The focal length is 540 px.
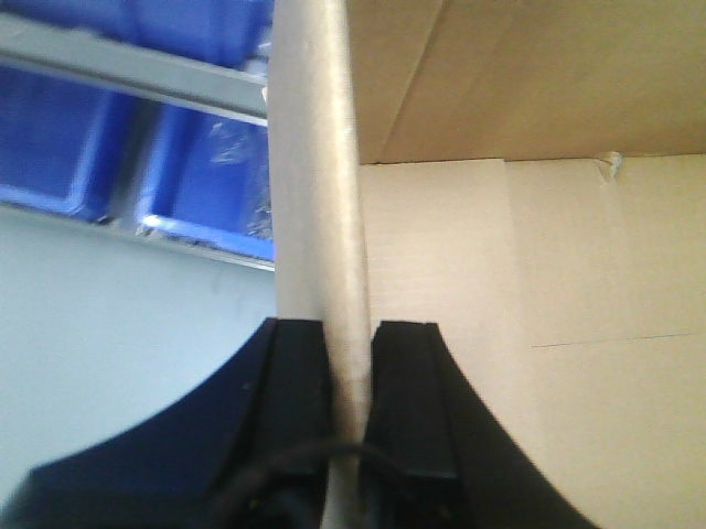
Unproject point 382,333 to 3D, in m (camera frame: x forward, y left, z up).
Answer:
(0.107, -0.008, -0.018)

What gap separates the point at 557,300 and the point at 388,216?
119 millimetres

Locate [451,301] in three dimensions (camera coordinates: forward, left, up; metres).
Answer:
(0.329, -0.067, -0.037)

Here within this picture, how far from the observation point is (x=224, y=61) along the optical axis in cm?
51.6

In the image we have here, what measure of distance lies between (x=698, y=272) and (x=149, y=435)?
38.7cm

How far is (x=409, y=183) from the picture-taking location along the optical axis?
0.344 meters

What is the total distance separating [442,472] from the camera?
6.9 centimetres

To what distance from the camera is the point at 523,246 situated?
1.148 feet

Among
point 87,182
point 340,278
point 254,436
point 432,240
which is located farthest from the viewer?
point 87,182

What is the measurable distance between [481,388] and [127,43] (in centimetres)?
45.5

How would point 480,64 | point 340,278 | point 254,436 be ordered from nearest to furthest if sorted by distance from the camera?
point 254,436, point 340,278, point 480,64

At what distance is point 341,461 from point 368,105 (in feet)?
0.745

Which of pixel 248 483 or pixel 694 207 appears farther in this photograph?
pixel 694 207

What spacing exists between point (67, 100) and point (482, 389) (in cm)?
105.2

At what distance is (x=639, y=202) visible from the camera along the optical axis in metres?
0.367

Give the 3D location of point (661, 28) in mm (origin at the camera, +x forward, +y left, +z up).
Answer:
(233, -136, 90)

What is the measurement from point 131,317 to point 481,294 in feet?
3.217

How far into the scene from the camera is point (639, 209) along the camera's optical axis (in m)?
0.366

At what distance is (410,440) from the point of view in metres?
0.076

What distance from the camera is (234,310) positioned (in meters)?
1.223

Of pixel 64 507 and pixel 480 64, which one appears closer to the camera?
pixel 64 507

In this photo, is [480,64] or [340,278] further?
[480,64]

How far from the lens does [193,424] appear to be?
77 mm
